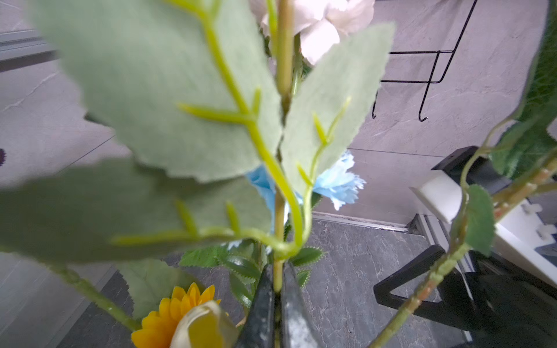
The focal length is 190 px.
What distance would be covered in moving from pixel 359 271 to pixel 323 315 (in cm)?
11.6

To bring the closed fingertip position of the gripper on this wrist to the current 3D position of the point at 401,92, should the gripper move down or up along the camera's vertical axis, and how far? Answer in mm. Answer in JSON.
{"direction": "up", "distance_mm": 175}

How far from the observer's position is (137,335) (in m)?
0.133

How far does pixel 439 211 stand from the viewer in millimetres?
125

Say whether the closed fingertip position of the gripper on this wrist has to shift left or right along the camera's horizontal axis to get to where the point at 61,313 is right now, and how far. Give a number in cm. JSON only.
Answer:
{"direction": "left", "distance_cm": 41.9}

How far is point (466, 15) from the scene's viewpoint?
278 mm

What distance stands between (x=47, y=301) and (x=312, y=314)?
492 mm

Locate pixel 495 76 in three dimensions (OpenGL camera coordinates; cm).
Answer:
(35.7, 13.8, -31.8)

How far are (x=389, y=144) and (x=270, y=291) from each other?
1.414 ft

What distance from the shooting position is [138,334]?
0.134 metres

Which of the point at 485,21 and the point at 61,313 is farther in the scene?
the point at 61,313

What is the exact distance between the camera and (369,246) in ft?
1.521

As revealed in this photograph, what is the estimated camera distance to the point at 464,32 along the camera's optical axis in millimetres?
290

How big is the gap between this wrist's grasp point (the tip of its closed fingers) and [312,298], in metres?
0.357

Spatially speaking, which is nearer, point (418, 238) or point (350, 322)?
point (350, 322)

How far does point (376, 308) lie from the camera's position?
0.367 m

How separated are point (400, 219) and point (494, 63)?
0.363 meters

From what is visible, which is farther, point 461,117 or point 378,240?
point 378,240

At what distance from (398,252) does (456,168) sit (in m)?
0.399

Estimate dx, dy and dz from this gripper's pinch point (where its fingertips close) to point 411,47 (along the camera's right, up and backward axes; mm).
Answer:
(211, 228, -214)

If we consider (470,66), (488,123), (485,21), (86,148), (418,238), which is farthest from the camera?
(418,238)

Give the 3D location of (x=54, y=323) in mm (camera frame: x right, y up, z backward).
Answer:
(-422, -278, -368)

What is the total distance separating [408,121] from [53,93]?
26.28 inches

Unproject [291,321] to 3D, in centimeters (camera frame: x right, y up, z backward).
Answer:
(0.4, -4.6, -6.1)

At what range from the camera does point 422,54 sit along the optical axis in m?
0.313

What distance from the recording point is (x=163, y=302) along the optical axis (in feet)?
0.491

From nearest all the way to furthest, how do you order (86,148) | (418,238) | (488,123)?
(488,123) < (86,148) < (418,238)
